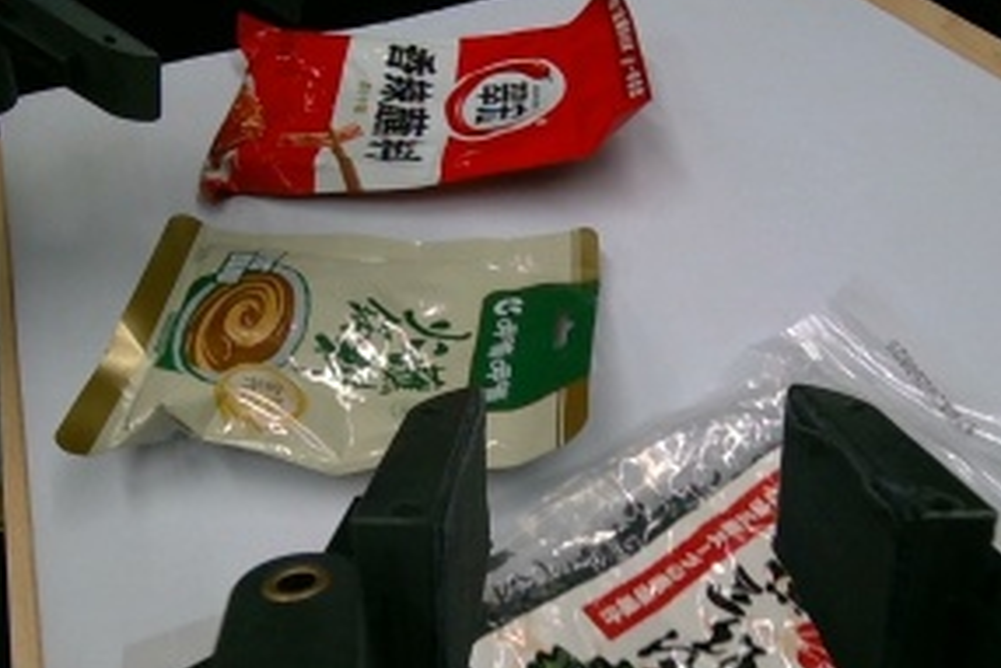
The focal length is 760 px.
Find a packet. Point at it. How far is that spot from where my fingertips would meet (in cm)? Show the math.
Where the fingertips would meet: pixel (629, 436), depth ≈ 11.2 cm
Packet: pixel (295, 334), depth ≈ 28.1 cm
Forward = object depth - fingertip depth = 28.1 - 11.2 = 16.9 cm
Right of the fingertips ≈ -11.0 cm
Down from the fingertips ≈ -2.8 cm
Total distance = √(forward² + right² + down²) = √(16.9² + (-11.0)² + (-2.8)²) = 20.4 cm
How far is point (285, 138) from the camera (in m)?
0.357
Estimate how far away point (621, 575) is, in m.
0.217
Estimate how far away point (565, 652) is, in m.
0.196
